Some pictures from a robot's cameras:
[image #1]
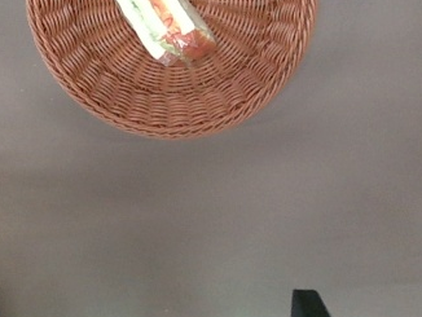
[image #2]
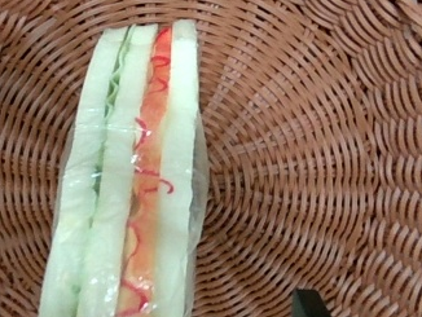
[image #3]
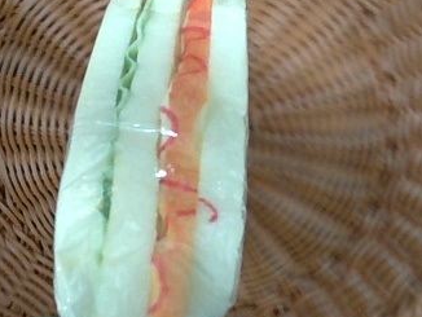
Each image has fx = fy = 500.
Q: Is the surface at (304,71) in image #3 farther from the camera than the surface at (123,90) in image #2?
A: yes
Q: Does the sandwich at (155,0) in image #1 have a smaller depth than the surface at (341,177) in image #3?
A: no
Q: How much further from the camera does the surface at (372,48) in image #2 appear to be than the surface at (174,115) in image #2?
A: ~1.6 in
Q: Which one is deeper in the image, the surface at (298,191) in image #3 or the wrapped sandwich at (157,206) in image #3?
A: the surface at (298,191) in image #3
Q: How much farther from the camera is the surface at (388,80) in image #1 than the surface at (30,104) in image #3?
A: 12.6 in
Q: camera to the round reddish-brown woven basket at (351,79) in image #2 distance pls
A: ~10.1 in
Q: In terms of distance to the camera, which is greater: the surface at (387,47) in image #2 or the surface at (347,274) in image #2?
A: the surface at (347,274) in image #2
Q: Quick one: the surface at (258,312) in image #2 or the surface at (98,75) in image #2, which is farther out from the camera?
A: the surface at (258,312) in image #2
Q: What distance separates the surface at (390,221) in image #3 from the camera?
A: ~10.3 in
